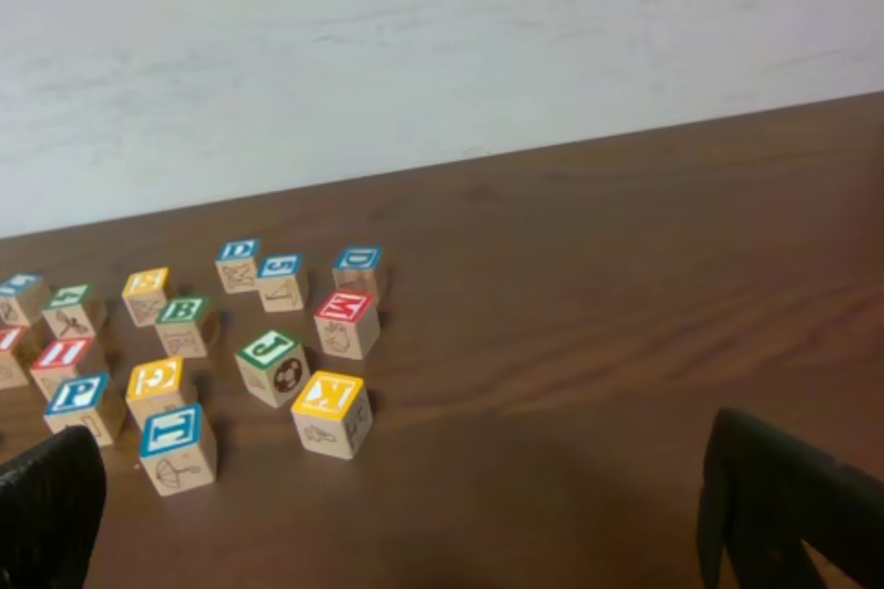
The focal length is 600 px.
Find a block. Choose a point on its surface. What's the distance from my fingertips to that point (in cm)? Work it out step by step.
Where the fingertips would meet: at (389, 476), depth: about 9.5 cm
Block: at (332, 408), depth: about 30.0 cm
Forward = object depth - fingertip depth = 30.0 - 9.5 = 20.5 cm
Right of the fingertips: about -2.9 cm
Down from the fingertips: about 4.1 cm
Straight-line distance = sqrt(forward^2 + right^2 + down^2) = sqrt(20.5^2 + (-2.9)^2 + 4.1^2) = 21.1 cm
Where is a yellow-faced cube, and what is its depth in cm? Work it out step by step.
Position in the image: (145, 290)
Edges: (144, 271), (148, 326)
Span in pixels = sqrt((148 - 144)^2 + (326 - 271)^2) = 55 px
True span: about 4.1 cm
Distance from the camera = focal length * true span / span in pixels = 600 * 4.1 / 55 = 44.7 cm
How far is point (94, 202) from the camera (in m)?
0.620
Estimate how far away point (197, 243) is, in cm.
54.9
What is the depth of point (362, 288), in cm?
41.7
